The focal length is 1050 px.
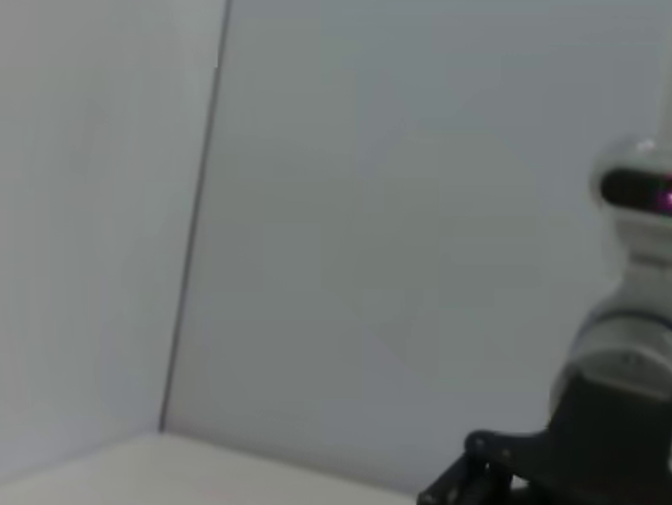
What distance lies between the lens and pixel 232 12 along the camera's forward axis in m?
0.983

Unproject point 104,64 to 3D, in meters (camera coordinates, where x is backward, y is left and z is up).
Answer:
(-0.803, 0.176, 0.143)

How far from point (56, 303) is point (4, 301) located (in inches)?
2.63

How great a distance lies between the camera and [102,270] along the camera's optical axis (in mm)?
855

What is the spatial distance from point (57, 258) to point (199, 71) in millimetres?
252

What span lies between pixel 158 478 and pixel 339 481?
0.170 metres

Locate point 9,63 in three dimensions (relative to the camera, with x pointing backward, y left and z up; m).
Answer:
(-0.694, 0.215, 0.125)

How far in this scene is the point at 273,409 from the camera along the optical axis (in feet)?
3.212

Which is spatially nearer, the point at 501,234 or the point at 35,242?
the point at 35,242

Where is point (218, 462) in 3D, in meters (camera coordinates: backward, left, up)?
(-0.932, 0.104, -0.187)

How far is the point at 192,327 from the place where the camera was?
1.000 meters

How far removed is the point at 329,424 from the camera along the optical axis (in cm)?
96.4

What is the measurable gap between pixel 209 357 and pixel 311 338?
0.103 meters

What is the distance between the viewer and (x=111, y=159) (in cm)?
83.9

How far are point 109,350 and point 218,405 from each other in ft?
0.477

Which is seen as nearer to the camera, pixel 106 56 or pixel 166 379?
pixel 106 56

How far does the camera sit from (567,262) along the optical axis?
0.906 meters

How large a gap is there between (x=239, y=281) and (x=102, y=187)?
19.7 cm

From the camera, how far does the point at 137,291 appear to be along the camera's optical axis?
91.5 centimetres

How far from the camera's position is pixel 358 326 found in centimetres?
95.6

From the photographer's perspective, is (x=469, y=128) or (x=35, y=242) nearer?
(x=35, y=242)
